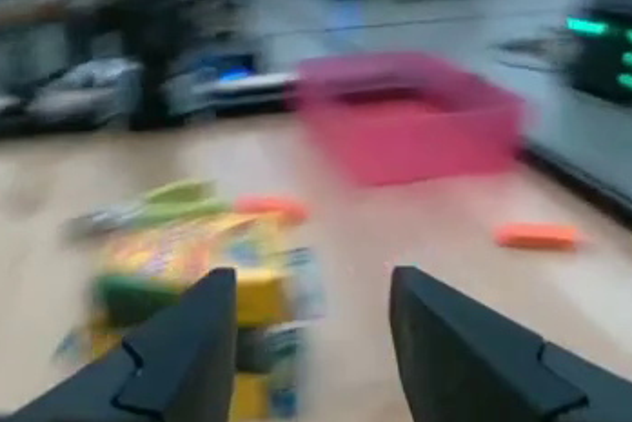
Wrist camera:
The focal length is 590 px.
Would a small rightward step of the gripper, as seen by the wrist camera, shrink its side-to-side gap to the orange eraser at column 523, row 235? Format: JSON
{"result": "yes"}
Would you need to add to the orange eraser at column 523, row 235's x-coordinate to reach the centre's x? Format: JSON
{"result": "no"}
